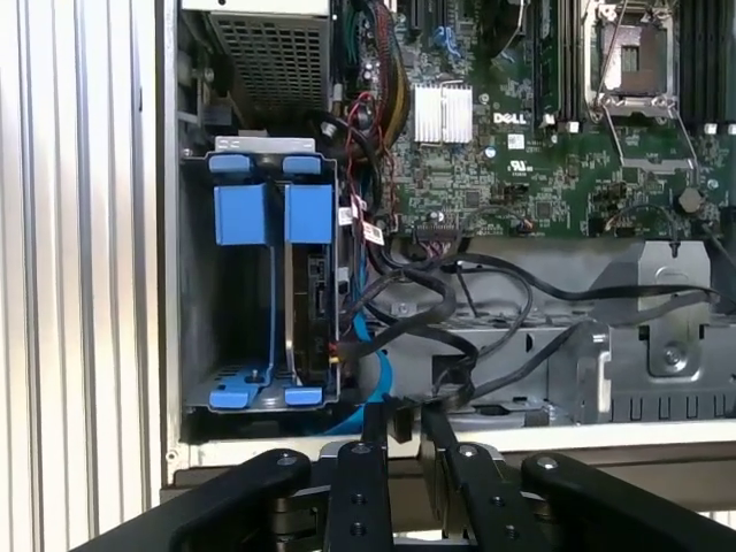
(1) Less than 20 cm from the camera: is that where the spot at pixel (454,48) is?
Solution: no
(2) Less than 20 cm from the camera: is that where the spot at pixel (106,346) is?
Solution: no
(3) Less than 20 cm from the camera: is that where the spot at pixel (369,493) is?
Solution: yes
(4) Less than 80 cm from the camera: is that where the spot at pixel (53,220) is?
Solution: yes
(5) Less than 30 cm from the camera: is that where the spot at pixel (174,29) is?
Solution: yes
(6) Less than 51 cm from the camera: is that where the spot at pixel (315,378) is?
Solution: yes
